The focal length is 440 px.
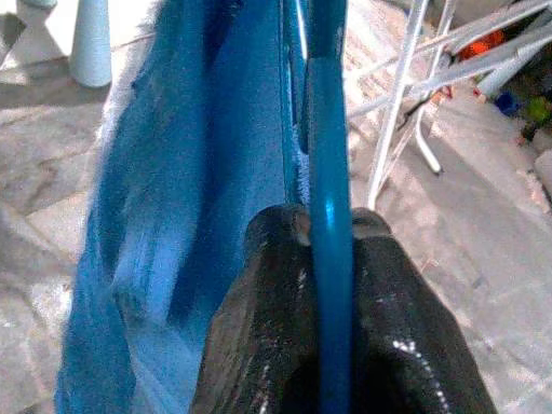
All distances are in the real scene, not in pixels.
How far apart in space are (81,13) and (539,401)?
1.43 meters

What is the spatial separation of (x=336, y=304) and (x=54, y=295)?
32.71 inches

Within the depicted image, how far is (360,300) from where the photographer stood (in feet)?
0.20

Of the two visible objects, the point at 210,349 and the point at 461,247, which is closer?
the point at 210,349

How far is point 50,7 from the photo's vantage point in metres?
1.09

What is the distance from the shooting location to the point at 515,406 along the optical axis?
1.07 metres

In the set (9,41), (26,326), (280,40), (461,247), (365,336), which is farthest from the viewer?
(461,247)

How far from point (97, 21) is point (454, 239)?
1083 mm

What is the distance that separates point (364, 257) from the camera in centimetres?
6.6

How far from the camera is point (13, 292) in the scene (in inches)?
29.82

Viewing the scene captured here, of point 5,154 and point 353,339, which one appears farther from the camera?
point 5,154

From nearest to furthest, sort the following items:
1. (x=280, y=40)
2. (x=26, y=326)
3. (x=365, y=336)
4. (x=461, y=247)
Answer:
(x=365, y=336), (x=280, y=40), (x=26, y=326), (x=461, y=247)

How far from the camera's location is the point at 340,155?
0.07 metres

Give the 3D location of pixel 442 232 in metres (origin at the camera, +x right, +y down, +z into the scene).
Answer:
(0.498, 0.076, 1.290)

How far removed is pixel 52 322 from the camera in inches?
29.61

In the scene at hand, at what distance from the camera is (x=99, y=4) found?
88.2 centimetres

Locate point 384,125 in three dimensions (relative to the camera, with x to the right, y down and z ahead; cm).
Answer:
(22.3, -16.8, 90.3)

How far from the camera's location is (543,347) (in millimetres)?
1235

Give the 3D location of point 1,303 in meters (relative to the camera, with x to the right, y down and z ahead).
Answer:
(-0.450, 0.159, 0.742)

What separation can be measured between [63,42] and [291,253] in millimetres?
1168

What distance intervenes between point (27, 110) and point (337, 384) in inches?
40.86

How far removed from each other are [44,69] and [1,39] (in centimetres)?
10.3

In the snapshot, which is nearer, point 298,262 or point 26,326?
point 298,262
